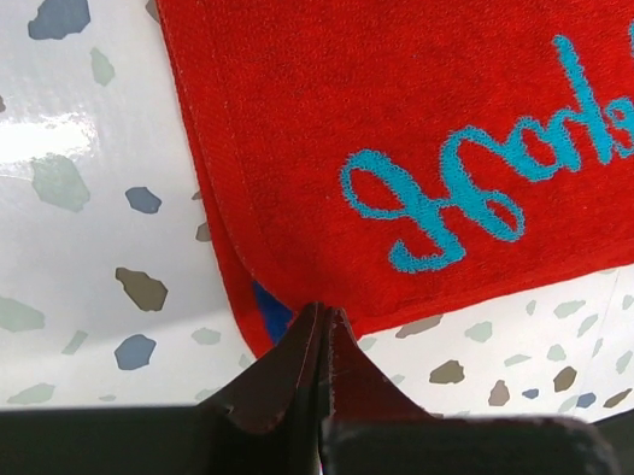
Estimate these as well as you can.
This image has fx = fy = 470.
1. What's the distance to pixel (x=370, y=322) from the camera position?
Close to 0.173 m.
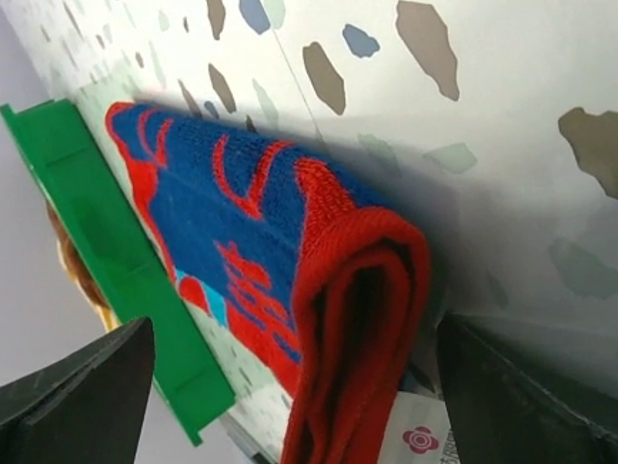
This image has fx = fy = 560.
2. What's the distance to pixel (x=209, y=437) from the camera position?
Close to 0.811 m.
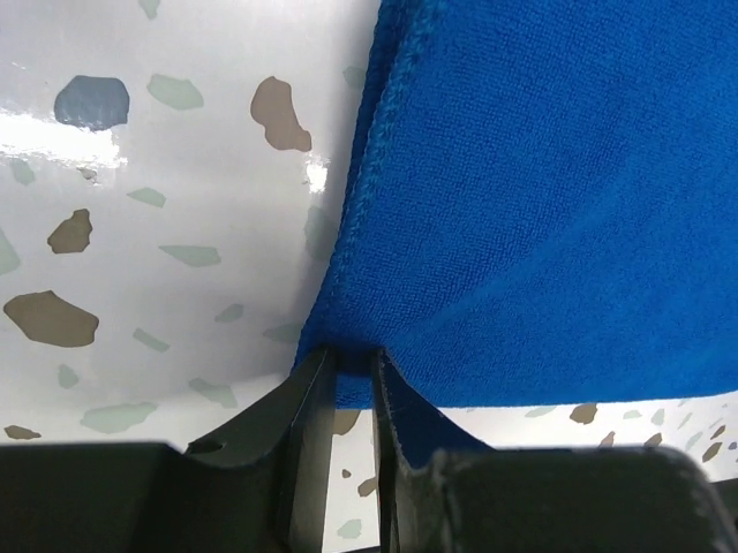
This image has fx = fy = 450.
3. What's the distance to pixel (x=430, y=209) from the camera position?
Close to 0.132 m.
